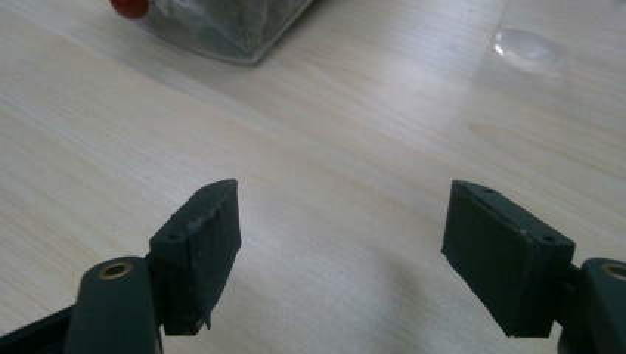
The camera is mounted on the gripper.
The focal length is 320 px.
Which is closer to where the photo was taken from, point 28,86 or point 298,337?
Point 298,337.
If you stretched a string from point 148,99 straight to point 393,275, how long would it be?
roughly 14.7 cm
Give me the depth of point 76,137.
Somewhere near 15.0 cm.
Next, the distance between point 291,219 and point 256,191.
2.0 cm
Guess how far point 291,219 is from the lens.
About 13.3 cm.
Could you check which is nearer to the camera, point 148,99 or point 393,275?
Point 393,275 is nearer.
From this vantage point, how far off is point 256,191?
Looks like 13.9 cm.
